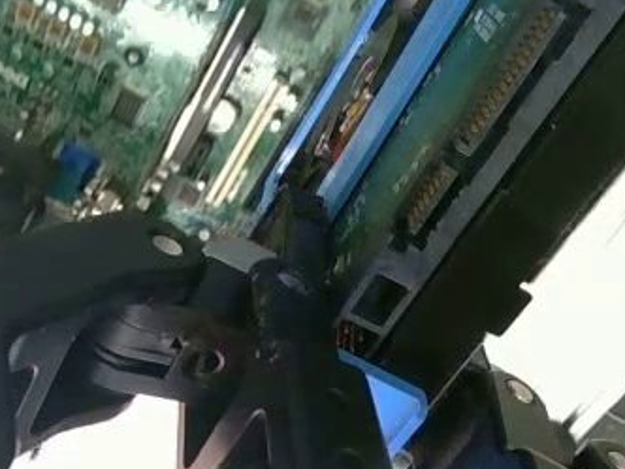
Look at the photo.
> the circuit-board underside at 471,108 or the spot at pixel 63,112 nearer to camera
the circuit-board underside at 471,108
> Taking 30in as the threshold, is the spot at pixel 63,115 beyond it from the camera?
no
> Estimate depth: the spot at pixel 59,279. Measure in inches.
approximately 3.6in
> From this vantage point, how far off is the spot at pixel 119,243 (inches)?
approximately 4.1in
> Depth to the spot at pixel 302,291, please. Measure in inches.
approximately 4.4in
